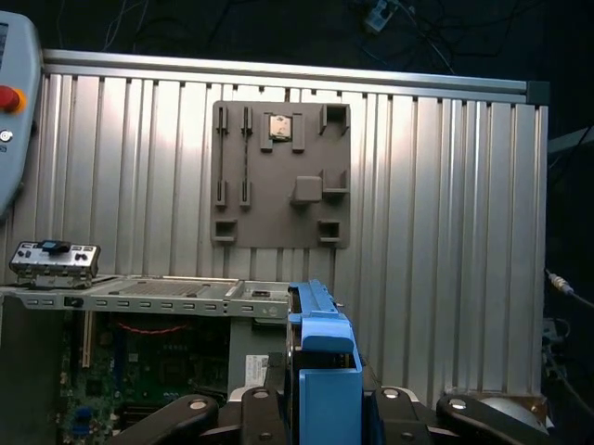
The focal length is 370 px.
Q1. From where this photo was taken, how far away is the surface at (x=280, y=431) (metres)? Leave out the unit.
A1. 0.090

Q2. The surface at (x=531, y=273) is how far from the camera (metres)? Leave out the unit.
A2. 0.568

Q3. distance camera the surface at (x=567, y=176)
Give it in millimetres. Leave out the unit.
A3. 1432

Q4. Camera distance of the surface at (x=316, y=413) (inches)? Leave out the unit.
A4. 4.5

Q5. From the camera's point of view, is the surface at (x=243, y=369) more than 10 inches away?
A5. yes

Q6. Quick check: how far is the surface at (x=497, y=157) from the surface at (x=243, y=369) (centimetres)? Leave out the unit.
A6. 48.8

